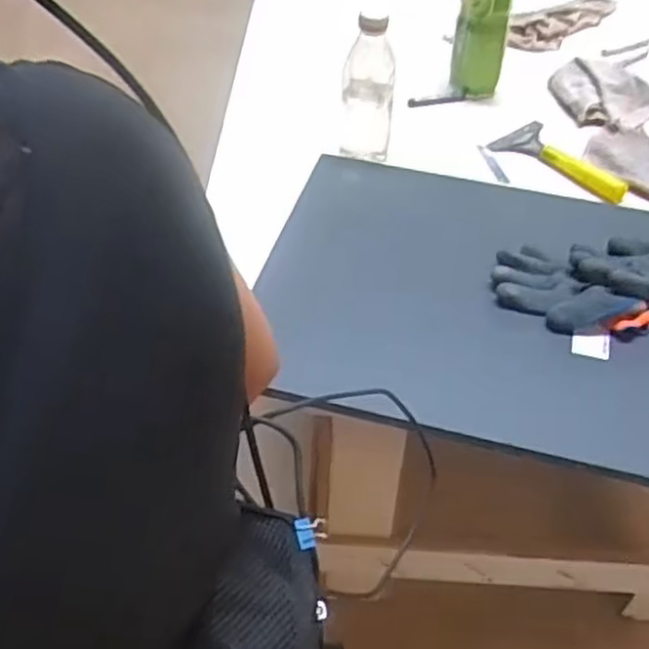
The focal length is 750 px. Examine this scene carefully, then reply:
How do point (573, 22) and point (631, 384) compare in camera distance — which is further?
point (573, 22)

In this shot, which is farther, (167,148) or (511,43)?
(511,43)

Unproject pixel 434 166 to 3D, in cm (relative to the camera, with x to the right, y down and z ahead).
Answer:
(16.8, -24.0, 113.8)

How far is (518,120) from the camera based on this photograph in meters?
1.220

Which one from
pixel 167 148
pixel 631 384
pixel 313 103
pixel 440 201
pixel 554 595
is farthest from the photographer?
pixel 554 595

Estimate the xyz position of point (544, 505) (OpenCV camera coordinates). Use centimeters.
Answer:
(42.5, 34.9, 144.1)

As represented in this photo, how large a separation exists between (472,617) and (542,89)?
97.8 cm

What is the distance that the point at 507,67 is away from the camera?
1343 mm

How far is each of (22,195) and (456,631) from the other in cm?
137.0

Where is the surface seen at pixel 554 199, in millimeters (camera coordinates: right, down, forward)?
(337, -183, 1095)

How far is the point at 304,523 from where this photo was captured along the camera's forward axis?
1.656 feet

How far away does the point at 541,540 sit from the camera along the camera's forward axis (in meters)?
1.444

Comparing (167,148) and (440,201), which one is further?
(440,201)

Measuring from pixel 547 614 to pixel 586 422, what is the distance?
0.643m

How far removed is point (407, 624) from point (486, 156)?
34.27 inches

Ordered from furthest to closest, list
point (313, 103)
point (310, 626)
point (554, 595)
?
1. point (554, 595)
2. point (313, 103)
3. point (310, 626)

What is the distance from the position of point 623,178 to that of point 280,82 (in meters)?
0.593

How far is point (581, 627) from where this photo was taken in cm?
138.5

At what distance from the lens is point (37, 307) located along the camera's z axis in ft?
0.756

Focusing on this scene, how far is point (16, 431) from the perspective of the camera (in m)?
0.217

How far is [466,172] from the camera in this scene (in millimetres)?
1134

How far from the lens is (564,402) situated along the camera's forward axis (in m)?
0.954

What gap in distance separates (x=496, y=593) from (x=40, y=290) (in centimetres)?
136.7
